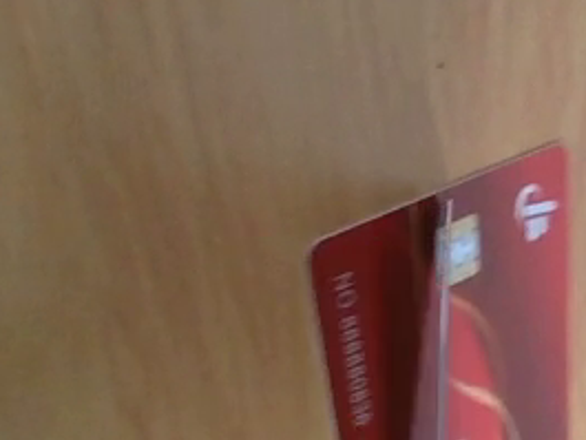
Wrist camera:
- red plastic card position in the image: [443, 388]
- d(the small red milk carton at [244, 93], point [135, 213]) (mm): can't see any small red milk carton
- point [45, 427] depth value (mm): 107
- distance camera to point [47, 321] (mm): 104
